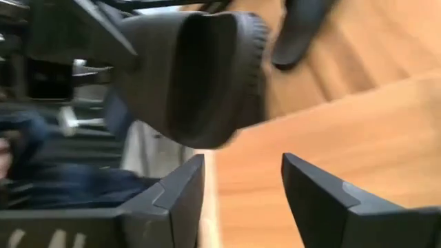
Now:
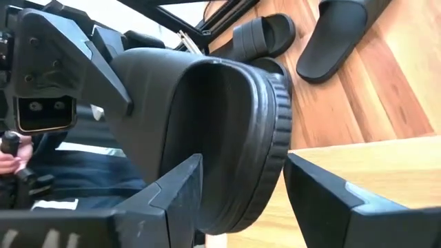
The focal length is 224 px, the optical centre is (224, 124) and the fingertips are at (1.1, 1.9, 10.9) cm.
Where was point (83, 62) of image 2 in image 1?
[94, 24]
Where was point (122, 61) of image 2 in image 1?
[126, 25]
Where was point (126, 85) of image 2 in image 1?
[131, 41]
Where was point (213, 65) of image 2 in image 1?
[204, 17]
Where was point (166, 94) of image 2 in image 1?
[169, 44]
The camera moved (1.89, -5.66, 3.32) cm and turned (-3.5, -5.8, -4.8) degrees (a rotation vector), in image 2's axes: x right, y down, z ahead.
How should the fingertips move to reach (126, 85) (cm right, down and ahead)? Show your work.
Match in image 1: (131, 41)
Lens distortion: small
With the camera's turn undone = (131, 41) rotated by (3.5, 5.8, 4.8) degrees = (162, 22)
Disparity in y = 22 − 85 = -63 px
Pixels from centre = 22 − 124 = -102 px
Depth = (focal length × move down − pixels from centre × move ahead) / disparity = (224 × (-5.66) − (-102) × 3.32) / (-63) = (-1267.84 − (-338.64)) / (-63) = -929.2 / (-63) = 14.7 cm
Right of the camera = (x − centre x) × depth / focal length = (126 − 224) × 14.7 / 224 = -6.4 cm
Down from the camera = (y − centre y) × depth / focal length = (85 − 124) × 14.7 / 224 = -2.6 cm
Offset = (right, down, depth) − fingertips = (-6.4, -2.6, 14.7) − (1.1, 1.9, 10.9) = (-7.5, -4.5, 3.8) cm
Would closing now pinch that exact spot? no
